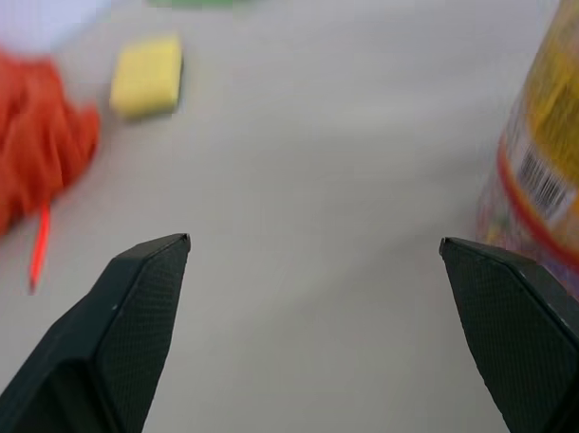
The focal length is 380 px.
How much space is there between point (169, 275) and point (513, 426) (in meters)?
0.076

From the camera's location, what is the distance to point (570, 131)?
0.111 m

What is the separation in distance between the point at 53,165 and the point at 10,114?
2.59 inches

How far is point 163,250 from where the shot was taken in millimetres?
83

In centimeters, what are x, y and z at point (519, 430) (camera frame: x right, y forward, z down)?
(4.2, 6.8, 3.9)

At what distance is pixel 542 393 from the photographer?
63 millimetres

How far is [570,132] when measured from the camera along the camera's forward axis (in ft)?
0.365

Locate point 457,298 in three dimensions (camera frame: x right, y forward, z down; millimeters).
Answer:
(43, 96, 21)

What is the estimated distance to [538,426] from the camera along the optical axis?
64mm

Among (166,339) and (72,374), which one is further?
(166,339)

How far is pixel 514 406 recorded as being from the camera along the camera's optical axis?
0.230 feet

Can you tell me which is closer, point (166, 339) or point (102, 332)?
point (102, 332)

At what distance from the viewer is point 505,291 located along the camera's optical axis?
0.073 m

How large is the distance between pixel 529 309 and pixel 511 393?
1.8 cm

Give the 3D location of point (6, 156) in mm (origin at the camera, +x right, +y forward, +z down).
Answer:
(-232, 309, -49)

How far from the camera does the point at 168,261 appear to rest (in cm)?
8.5

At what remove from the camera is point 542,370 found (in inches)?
2.49

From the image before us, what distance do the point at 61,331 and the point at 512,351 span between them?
0.262 ft

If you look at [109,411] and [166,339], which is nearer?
[109,411]

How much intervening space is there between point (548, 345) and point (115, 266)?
78 millimetres
